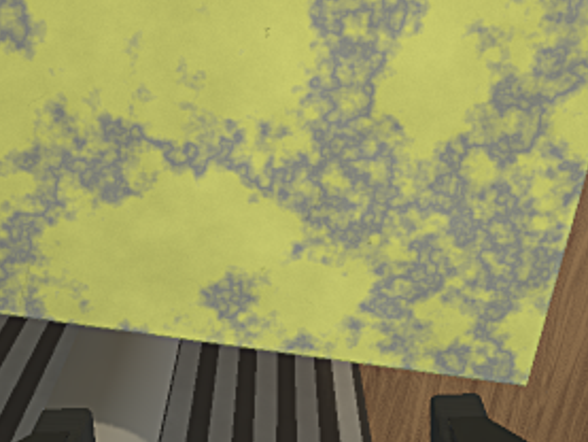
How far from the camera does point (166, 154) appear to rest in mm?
465

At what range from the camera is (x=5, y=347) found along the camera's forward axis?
1052 millimetres

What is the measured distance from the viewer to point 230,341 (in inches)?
19.90

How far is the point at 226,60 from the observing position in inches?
17.64

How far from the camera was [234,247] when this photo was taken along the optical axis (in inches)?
19.09

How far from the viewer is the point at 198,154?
0.47 metres

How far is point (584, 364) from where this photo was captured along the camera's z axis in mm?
1215
